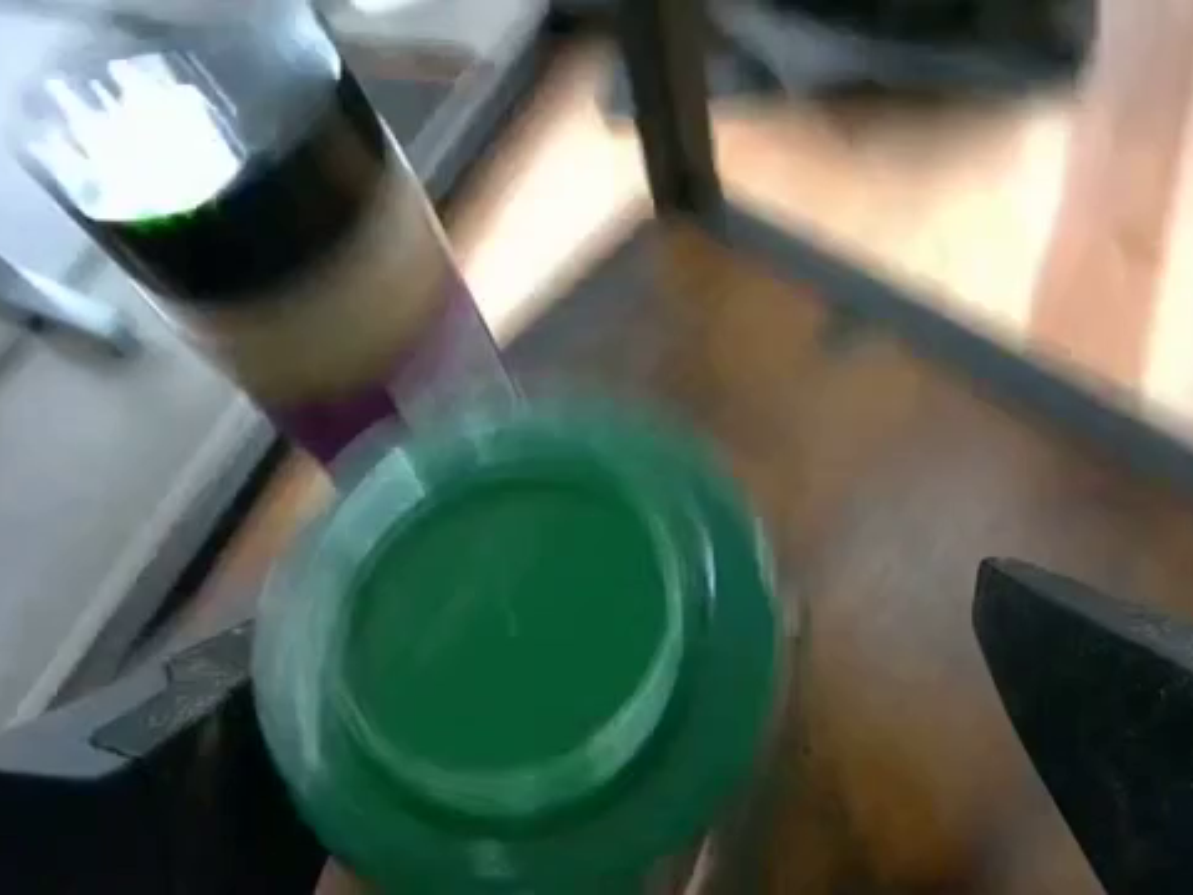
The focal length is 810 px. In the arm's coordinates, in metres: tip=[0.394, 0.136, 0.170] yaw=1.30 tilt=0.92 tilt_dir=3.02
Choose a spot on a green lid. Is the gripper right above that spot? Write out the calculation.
Green lid: at (528, 650)
Where the gripper would land: (733, 715)
Gap right in the image ≈ -0.009 m
Gap up in the image ≈ -0.021 m (measured in the arm's xy plane; from this camera angle, the point appears above the landing spot)
Image right, in the arm's axes = (cos(yaw), sin(yaw)) = (cos(1.30), sin(1.30)) = (0.267, 0.964)
Image up, in the arm's axes = (-sin(yaw), cos(yaw)) = (-0.964, 0.267)
Move = gap right · image right + gap up · image up = -0.009 · (0.267, 0.964) + (-0.021) · (-0.964, 0.267) = (0.018, -0.014) m
Target = tip + move = (0.394, 0.136) + (0.018, -0.014) = (0.412, 0.122) m
Length of the move = √(0.018² + (-0.014)²) = 0.023 m
Lined up (within 0.02 m)? 0.023 ≥ 0.02, so no
